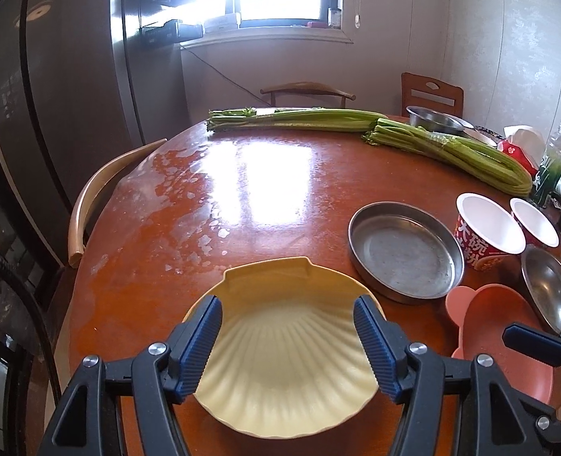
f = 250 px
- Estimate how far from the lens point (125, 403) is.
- 130 mm.
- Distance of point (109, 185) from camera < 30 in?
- Yep.
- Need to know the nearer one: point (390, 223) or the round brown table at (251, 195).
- Point (390, 223).
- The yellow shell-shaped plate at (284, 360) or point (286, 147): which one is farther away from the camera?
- Point (286, 147).
